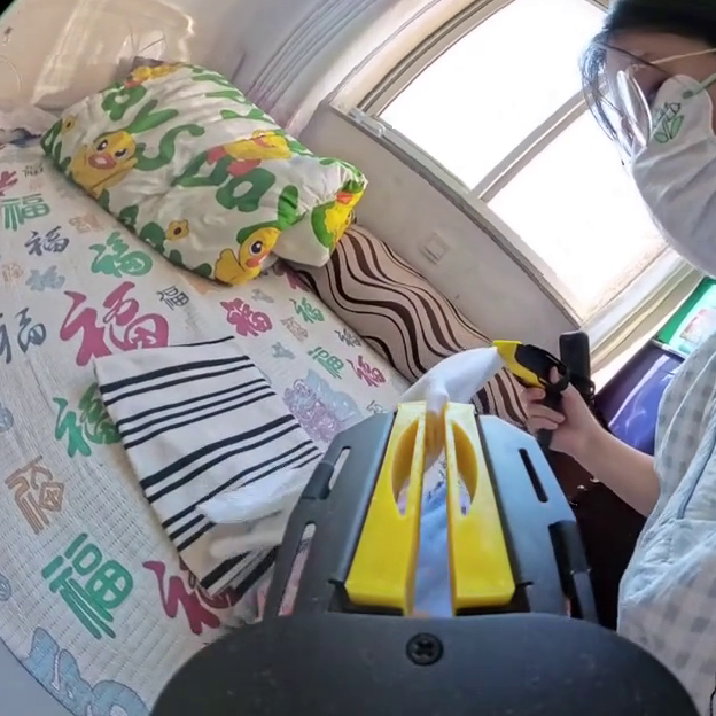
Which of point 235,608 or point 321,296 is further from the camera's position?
point 321,296

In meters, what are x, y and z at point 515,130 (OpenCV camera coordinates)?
(0.716, -1.195, 1.288)

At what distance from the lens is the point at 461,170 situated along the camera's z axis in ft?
4.858

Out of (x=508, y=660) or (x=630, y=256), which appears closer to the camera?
(x=508, y=660)

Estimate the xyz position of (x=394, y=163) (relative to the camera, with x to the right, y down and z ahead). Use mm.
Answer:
(124, -897, 1350)

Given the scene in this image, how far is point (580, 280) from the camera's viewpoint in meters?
1.336

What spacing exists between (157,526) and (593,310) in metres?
1.630

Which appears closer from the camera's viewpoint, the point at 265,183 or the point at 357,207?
the point at 265,183

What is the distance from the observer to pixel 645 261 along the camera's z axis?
3.664 ft

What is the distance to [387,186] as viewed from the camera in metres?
1.390

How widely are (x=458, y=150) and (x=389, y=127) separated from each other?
1.335 ft

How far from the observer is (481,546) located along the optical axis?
6.1 centimetres

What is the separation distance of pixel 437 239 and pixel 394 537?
4.791 ft

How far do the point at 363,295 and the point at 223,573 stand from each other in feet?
3.131

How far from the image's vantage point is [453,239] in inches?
52.73

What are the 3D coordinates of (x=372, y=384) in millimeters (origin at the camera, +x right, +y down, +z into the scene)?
(42, 80, 964)

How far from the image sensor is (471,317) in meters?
1.379

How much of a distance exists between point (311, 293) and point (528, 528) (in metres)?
1.177

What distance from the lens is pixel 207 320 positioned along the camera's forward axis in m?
0.736

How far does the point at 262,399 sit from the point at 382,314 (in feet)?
2.034

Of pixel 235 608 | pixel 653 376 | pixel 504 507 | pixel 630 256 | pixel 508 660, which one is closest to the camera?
pixel 508 660

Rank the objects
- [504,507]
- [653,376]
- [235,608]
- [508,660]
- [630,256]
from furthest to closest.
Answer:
1. [630,256]
2. [653,376]
3. [235,608]
4. [504,507]
5. [508,660]

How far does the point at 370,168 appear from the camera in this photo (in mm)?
1394
